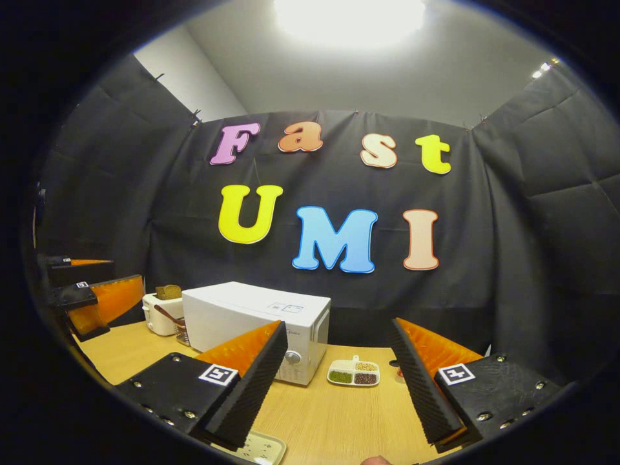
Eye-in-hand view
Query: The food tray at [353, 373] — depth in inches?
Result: Approx. 18.2 inches.
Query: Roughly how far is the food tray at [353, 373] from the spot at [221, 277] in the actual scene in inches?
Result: Approx. 29.7 inches.
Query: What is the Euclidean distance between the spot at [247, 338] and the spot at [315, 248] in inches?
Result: Approx. 29.3 inches.
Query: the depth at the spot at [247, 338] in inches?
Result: Approx. 4.6 inches.
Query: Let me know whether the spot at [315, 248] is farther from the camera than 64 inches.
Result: No.
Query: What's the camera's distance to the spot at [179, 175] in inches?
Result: Approx. 43.4 inches.
